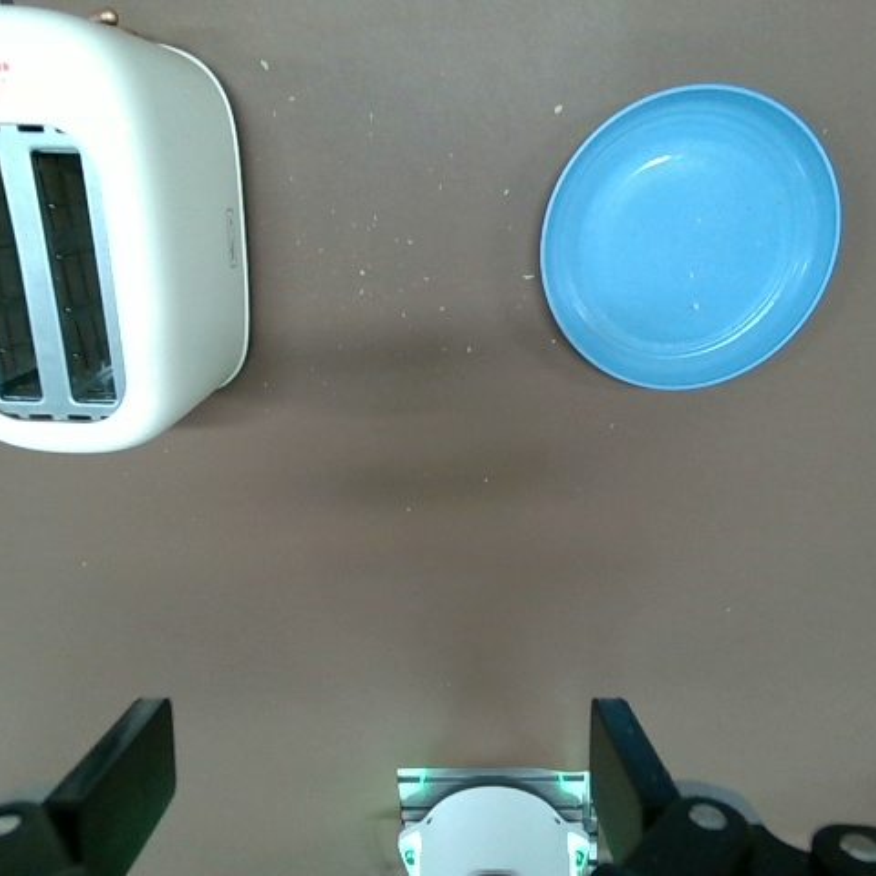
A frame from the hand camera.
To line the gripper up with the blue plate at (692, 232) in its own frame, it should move 19.1 centimeters right and 18.1 centimeters up.
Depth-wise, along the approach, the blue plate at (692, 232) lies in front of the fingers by 34.0 centimeters.
